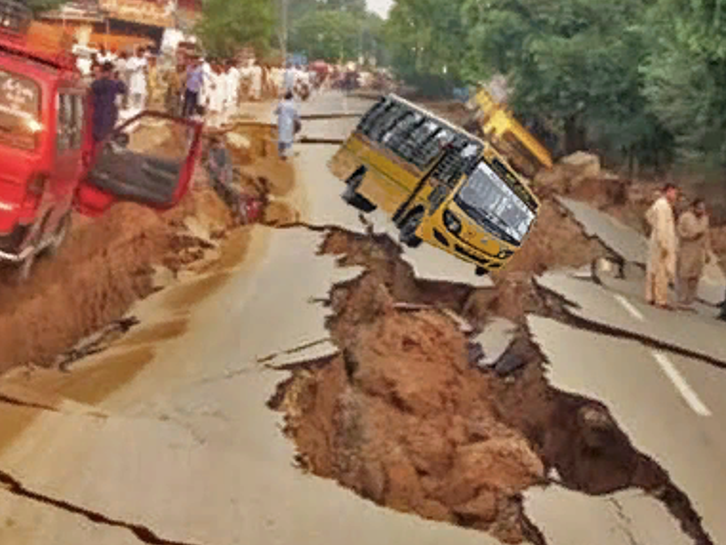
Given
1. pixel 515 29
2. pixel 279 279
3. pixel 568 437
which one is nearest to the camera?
pixel 568 437

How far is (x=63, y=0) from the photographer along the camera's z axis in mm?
44566

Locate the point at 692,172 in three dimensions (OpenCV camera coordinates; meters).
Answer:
(7.87, -2.39, 28.85)

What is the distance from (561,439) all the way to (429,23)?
52.9 meters

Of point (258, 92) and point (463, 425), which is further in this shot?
point (258, 92)

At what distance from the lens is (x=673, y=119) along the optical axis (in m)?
24.3

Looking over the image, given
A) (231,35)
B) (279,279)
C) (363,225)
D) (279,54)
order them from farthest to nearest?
(279,54) > (231,35) > (363,225) > (279,279)

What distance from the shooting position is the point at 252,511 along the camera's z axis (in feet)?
19.3

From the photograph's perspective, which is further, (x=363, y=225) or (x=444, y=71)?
(x=444, y=71)

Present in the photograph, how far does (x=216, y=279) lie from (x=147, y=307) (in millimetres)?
1437

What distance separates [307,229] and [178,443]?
9.93 m

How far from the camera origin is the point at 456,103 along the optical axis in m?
69.0

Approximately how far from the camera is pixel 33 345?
427 inches

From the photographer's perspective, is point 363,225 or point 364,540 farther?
point 363,225

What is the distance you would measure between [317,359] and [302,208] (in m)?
9.14

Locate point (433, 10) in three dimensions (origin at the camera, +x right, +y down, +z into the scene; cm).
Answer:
(339, -1258, 5770)

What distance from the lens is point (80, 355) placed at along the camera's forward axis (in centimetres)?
1011

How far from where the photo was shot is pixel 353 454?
910cm

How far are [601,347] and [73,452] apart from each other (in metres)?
6.05

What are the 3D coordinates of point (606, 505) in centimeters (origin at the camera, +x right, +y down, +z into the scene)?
(137, 131, 689)

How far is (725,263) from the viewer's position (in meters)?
21.5

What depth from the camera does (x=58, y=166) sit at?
10.7 meters

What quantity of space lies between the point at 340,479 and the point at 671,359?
420 cm
